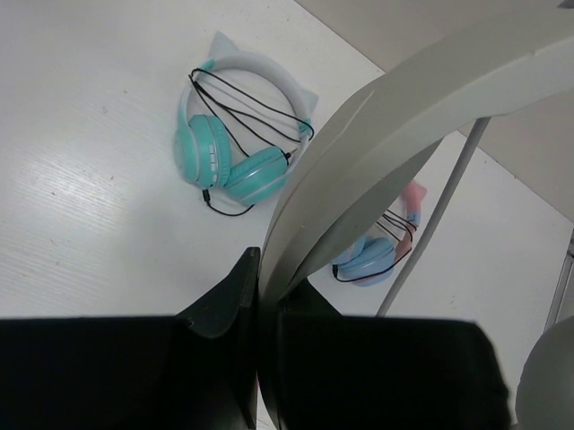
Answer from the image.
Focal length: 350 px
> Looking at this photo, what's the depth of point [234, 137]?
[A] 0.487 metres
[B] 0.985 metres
[A]
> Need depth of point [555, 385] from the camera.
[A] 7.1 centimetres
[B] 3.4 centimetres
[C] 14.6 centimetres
[C]
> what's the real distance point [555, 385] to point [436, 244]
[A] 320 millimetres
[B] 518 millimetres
[B]
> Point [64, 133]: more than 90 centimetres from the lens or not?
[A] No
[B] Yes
[A]
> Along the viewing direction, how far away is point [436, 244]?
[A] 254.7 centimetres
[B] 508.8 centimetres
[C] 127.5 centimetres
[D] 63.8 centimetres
[D]
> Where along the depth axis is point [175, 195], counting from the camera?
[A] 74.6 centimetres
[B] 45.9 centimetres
[B]
